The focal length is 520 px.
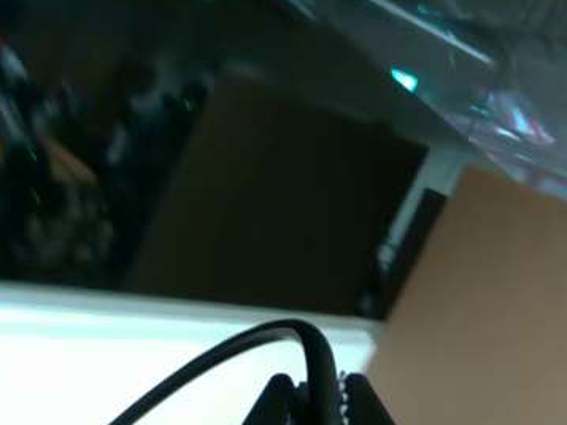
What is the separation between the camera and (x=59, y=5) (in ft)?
2.640

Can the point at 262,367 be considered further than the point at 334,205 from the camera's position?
No

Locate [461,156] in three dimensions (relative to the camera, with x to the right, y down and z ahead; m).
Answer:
(0.435, -0.137, 1.232)

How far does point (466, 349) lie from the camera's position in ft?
3.027

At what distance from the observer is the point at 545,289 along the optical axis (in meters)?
0.851

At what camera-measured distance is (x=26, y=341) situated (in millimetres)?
557

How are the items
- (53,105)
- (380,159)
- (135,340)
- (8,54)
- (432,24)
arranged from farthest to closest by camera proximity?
1. (432,24)
2. (380,159)
3. (53,105)
4. (8,54)
5. (135,340)

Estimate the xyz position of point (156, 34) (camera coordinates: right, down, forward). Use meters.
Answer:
(-0.225, -0.319, 0.941)

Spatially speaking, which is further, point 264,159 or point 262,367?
point 264,159

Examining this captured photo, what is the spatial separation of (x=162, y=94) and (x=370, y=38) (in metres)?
0.934

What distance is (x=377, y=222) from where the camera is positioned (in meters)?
1.140

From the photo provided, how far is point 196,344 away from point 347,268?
460 mm

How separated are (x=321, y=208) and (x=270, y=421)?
0.980 m

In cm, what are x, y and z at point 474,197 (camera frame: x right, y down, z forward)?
(36.7, -2.9, 96.8)

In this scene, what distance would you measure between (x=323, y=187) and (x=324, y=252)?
136 mm

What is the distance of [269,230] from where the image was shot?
3.248ft

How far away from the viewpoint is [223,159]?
0.944m

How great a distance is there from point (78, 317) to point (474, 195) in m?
0.719

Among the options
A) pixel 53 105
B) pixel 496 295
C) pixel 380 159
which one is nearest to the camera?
pixel 53 105

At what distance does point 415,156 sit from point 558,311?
1.616 feet

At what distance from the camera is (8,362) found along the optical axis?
552mm

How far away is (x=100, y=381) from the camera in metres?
0.639

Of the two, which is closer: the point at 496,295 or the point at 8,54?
the point at 8,54
